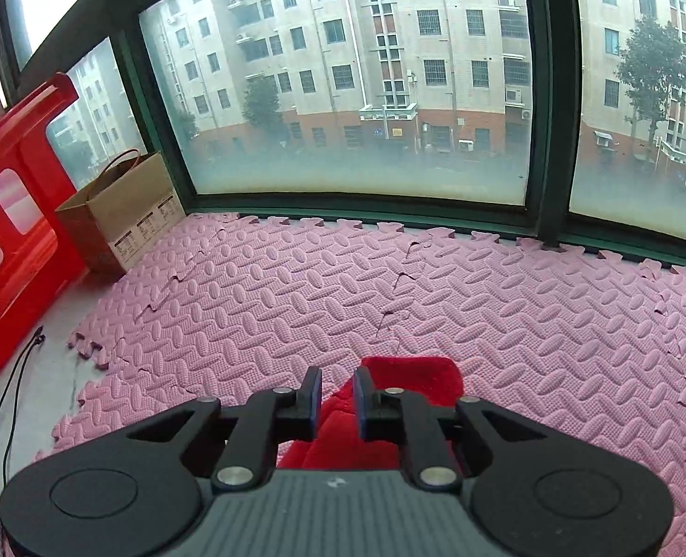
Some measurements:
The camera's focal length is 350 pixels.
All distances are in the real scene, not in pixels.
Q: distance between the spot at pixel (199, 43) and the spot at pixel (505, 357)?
547 mm
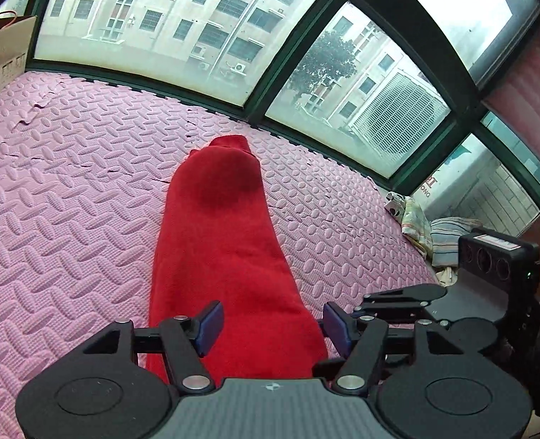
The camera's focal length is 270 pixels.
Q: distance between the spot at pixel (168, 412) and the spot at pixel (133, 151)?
338 mm
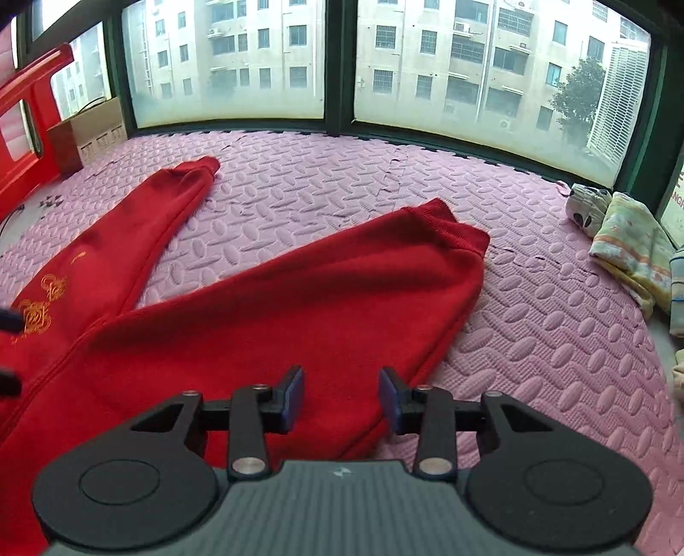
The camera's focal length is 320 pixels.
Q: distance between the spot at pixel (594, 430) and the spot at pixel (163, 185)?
496 mm
